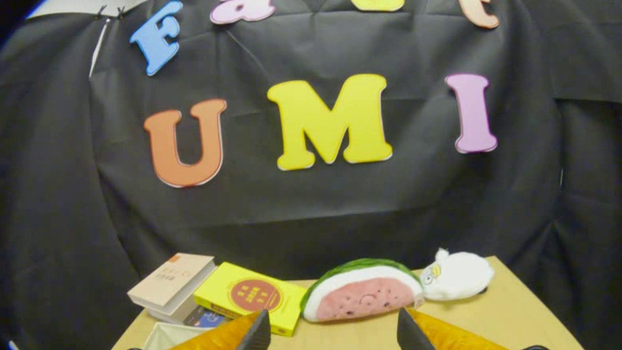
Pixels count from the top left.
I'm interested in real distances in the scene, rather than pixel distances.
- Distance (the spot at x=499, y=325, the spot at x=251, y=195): 32.9 inches
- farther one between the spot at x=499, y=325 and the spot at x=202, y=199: the spot at x=202, y=199
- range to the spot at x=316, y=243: 32.4 inches
